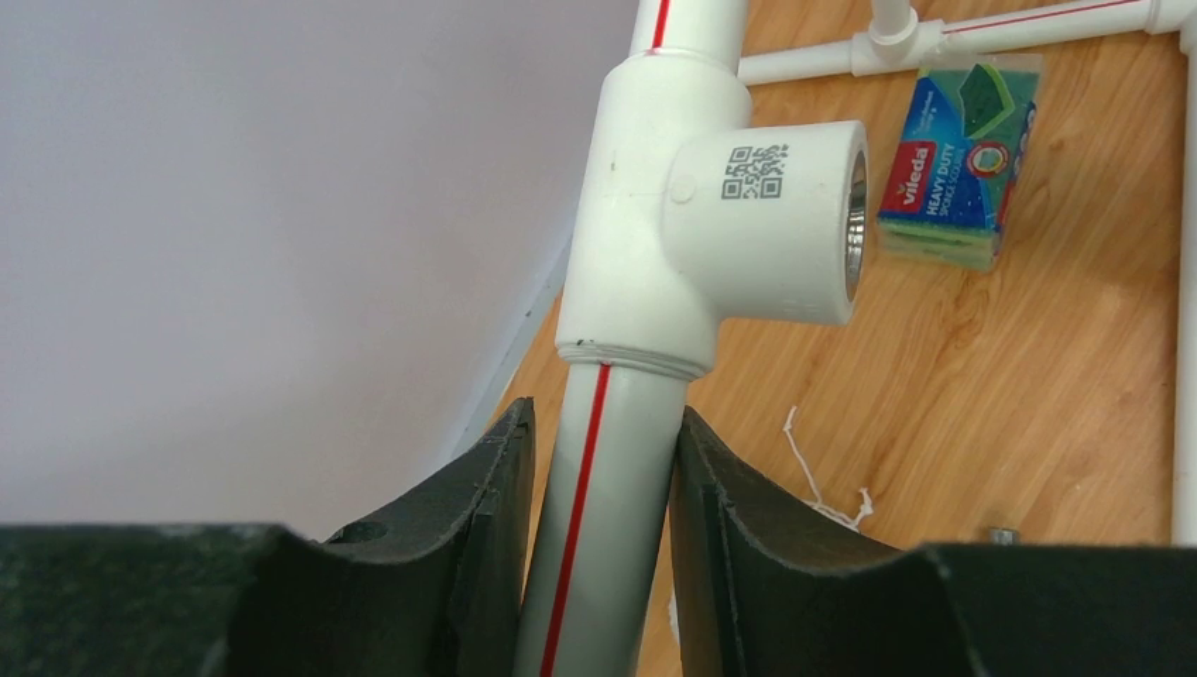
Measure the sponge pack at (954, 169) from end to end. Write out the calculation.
Real size ≈ 13.8 cm
Edge pixels: (931, 258), (985, 57)
Size in the image = √((985 − 931)² + (258 − 57)²) = 208 px
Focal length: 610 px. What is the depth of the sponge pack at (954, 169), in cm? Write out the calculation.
Depth = focal length × real size ÷ size in the image = 610 × 13.8 ÷ 208 = 40.5 cm
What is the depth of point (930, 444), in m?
0.431
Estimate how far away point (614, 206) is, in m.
0.119
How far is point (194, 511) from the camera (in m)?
0.465
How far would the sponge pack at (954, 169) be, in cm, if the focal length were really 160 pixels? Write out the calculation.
Depth = focal length × real size ÷ size in the image = 160 × 13.8 ÷ 208 = 10.6 cm
